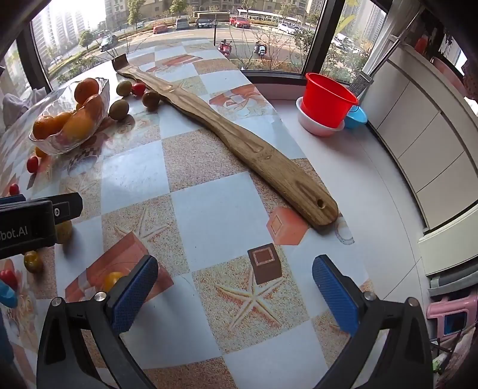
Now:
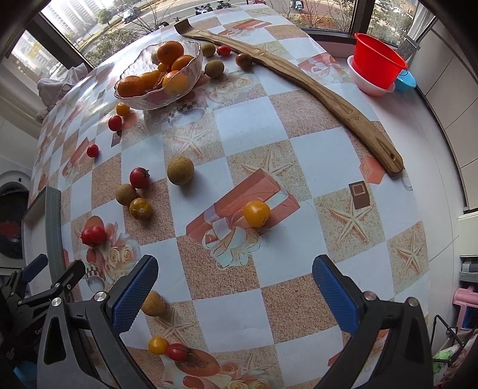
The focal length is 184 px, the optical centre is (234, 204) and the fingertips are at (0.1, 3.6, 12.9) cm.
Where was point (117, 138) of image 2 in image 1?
[32, 180]
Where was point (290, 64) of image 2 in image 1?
[198, 100]
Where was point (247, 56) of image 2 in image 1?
[154, 93]
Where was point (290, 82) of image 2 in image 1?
[192, 121]
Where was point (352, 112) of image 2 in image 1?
[263, 150]
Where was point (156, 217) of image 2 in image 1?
[45, 274]
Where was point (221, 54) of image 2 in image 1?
[135, 93]
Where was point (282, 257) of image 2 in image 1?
[155, 342]
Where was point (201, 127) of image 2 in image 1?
[88, 178]
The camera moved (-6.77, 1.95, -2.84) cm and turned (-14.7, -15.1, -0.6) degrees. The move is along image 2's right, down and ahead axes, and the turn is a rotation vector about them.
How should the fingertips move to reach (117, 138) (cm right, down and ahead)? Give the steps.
In image 1: (32, 180)
Lens distortion: too large to triangulate
Depth ≈ 21.3 cm
Right of the camera ≈ -16.9 cm
Down from the camera ≈ -9.6 cm
From the fingertips = (right, down, depth) - fingertips = (-16.9, -9.6, 21.3) - (0.1, 3.6, 12.9) = (-17.0, -13.2, 8.4) cm
Is that point where the fingertips would close? no
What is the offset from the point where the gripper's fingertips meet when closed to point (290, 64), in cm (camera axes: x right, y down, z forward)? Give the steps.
In image 1: (198, 100)
Lens distortion: too large to triangulate
Depth ≈ 17.6 cm
Right of the camera ≈ 7.1 cm
Down from the camera ≈ -17.8 cm
From the fingertips = (right, down, depth) - fingertips = (7.1, -17.8, 17.6) - (0.1, 3.6, 12.9) = (7.0, -21.4, 4.7) cm
Is that point where the fingertips would close? no
